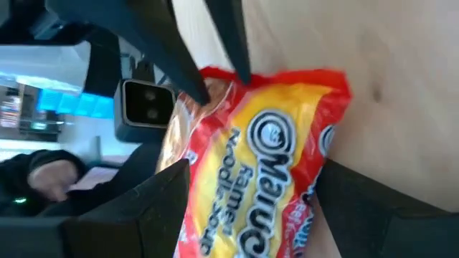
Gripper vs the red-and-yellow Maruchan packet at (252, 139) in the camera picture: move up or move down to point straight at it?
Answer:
up
